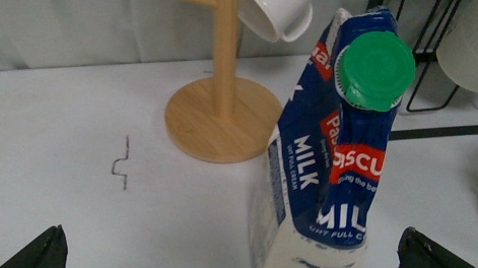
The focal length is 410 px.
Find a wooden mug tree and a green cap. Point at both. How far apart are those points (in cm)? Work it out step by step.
Wooden mug tree: at (222, 116), depth ~ 41.5 cm
Green cap: at (376, 67), depth ~ 16.3 cm
Offset in the image plane ~ 4.0 cm
Depth offset = 41.5 - 16.3 = 25.2 cm
Straight-line distance = sqrt(offset in the image plane**2 + depth offset**2) = sqrt(4.0**2 + 25.2**2) = 25.5 cm
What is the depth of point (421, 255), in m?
0.091
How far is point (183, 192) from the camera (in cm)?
37.6
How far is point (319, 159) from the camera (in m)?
0.231
